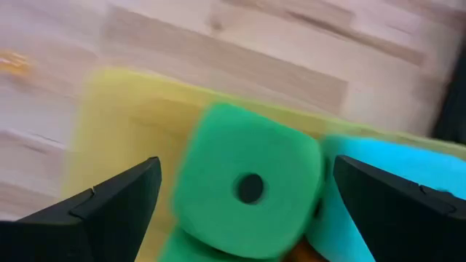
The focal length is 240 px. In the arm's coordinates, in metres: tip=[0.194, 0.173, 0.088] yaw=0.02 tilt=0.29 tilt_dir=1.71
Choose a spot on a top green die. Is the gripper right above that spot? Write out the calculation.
Top green die: at (247, 183)
Spot straight below the gripper: (252, 160)
Offset right in the image ~ -0.003 m
Offset up in the image ~ -0.012 m
Image right, in the arm's axes = (cos(yaw), sin(yaw)) = (cos(0.02), sin(0.02)) = (1.000, 0.020)
Image up, in the arm's axes = (-sin(yaw), cos(yaw)) = (-0.020, 1.000)
Move = offset right * image right + offset up * image up = -0.003 * (1.000, 0.020) + (-0.012) * (-0.020, 1.000) = (-0.003, -0.012) m
Goal = tip + move = (0.194, 0.173) + (-0.003, -0.012) = (0.191, 0.161) m
Distance to move = sqrt((-0.003)**2 + (-0.012)**2) = 0.012 m
Lined up (within 0.02 m)? 0.012 < 0.02, so yes
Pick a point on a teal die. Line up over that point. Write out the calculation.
Teal die: at (397, 159)
Spot straight below the gripper: (252, 160)
Offset right in the image ~ 0.081 m
Offset up in the image ~ 0.000 m
Image right, in the arm's axes = (cos(yaw), sin(yaw)) = (cos(0.02), sin(0.02)) = (1.000, 0.020)
Image up, in the arm's axes = (-sin(yaw), cos(yaw)) = (-0.020, 1.000)
Move = offset right * image right + offset up * image up = 0.081 * (1.000, 0.020) + 0.000 * (-0.020, 1.000) = (0.081, 0.002) m
Goal = tip + move = (0.194, 0.173) + (0.081, 0.002) = (0.275, 0.175) m
Distance to move = sqrt(0.081**2 + 0.002**2) = 0.081 m
Lined up before the move (within 0.02 m)? 0.081 >= 0.02, so no
